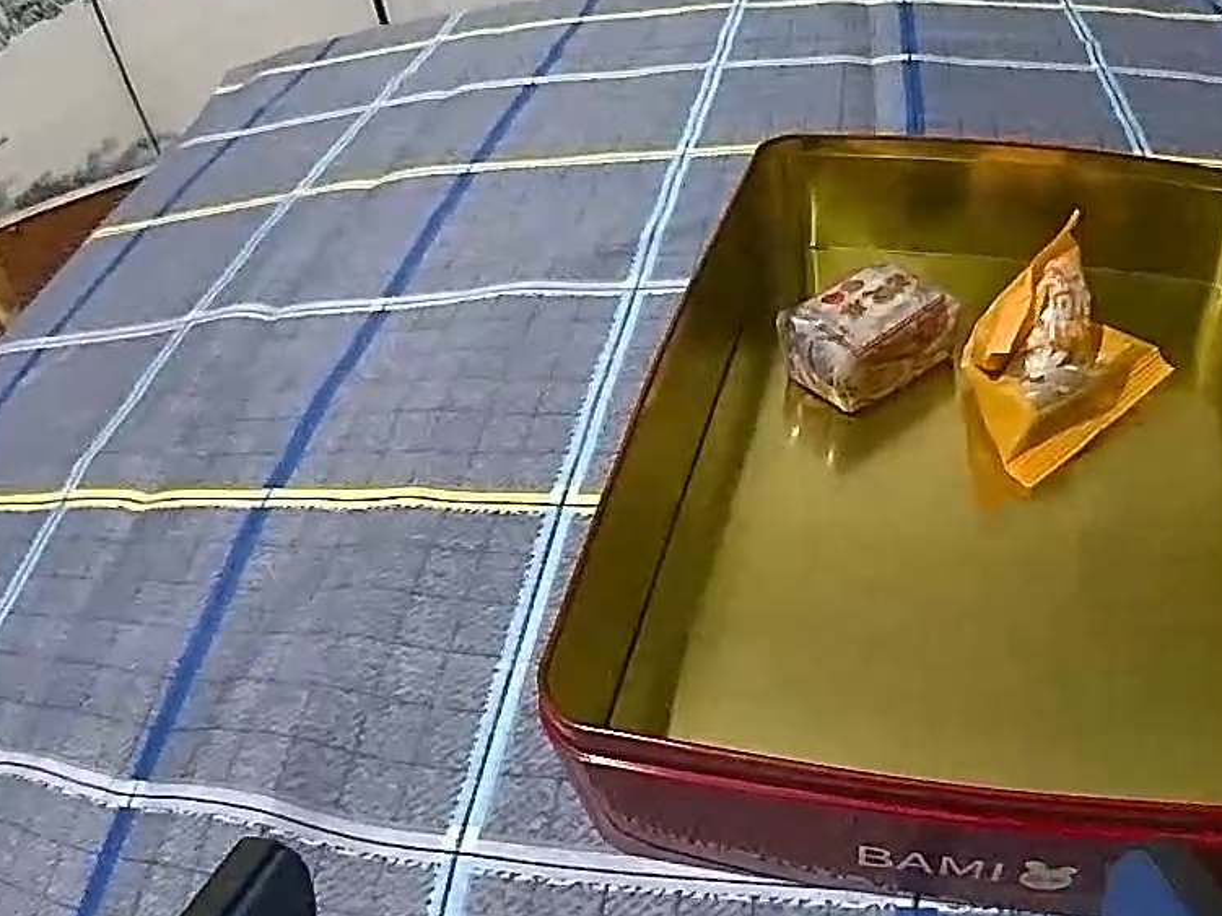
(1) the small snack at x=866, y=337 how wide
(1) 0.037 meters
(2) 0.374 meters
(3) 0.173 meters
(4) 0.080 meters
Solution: 1
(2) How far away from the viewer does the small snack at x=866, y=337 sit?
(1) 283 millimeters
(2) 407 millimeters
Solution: 1
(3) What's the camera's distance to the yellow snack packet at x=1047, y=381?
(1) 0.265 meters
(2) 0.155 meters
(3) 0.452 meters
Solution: 1
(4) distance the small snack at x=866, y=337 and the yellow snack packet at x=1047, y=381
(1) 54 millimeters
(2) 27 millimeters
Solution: 1
